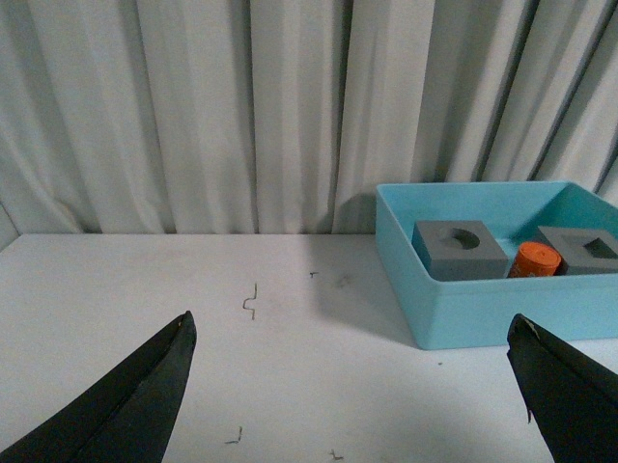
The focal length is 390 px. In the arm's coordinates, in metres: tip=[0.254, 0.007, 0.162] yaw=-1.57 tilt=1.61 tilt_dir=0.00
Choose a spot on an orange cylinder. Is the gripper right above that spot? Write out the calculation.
Orange cylinder: at (537, 259)
Where the gripper would land: below the picture
Error right in the picture ~ 0.261 m
Error up in the picture ~ 0.294 m
Picture right, in the arm's axes = (cos(yaw), sin(yaw)) = (cos(-1.57), sin(-1.57)) = (0.001, -1.000)
Picture up, in the arm's axes = (-sin(yaw), cos(yaw)) = (1.000, 0.001)
Move = error right * picture right + error up * picture up = 0.261 * (0.001, -1.000) + 0.294 * (1.000, 0.001) = (0.294, -0.261) m
New position = tip + move = (0.254, 0.007) + (0.294, -0.261) = (0.548, -0.254) m
Length of the move = sqrt(0.294**2 + (-0.261)**2) = 0.393 m
Lined up (within 0.02 m)? 0.393 >= 0.02, so no
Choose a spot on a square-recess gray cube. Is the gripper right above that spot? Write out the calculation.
Square-recess gray cube: at (456, 250)
Where the gripper would land: below the picture
Error right in the picture ~ 0.164 m
Error up in the picture ~ 0.294 m
Picture right, in the arm's axes = (cos(yaw), sin(yaw)) = (cos(-1.57), sin(-1.57)) = (0.001, -1.000)
Picture up, in the arm's axes = (-sin(yaw), cos(yaw)) = (1.000, 0.001)
Move = error right * picture right + error up * picture up = 0.164 * (0.001, -1.000) + 0.294 * (1.000, 0.001) = (0.294, -0.164) m
New position = tip + move = (0.254, 0.007) + (0.294, -0.164) = (0.548, -0.157) m
Length of the move = sqrt(0.294**2 + (-0.164)**2) = 0.337 m
Lined up (within 0.02 m)? 0.337 >= 0.02, so no
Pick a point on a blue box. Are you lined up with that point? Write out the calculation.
Blue box: at (449, 313)
Where the gripper would land: below the picture
Error right in the picture ~ 0.145 m
Error up in the picture ~ 0.234 m
Picture right, in the arm's axes = (cos(yaw), sin(yaw)) = (cos(-1.57), sin(-1.57)) = (0.001, -1.000)
Picture up, in the arm's axes = (-sin(yaw), cos(yaw)) = (1.000, 0.001)
Move = error right * picture right + error up * picture up = 0.145 * (0.001, -1.000) + 0.234 * (1.000, 0.001) = (0.234, -0.145) m
New position = tip + move = (0.254, 0.007) + (0.234, -0.145) = (0.488, -0.138) m
Length of the move = sqrt(0.234**2 + (-0.145)**2) = 0.275 m
Lined up (within 0.02 m)? 0.275 >= 0.02, so no
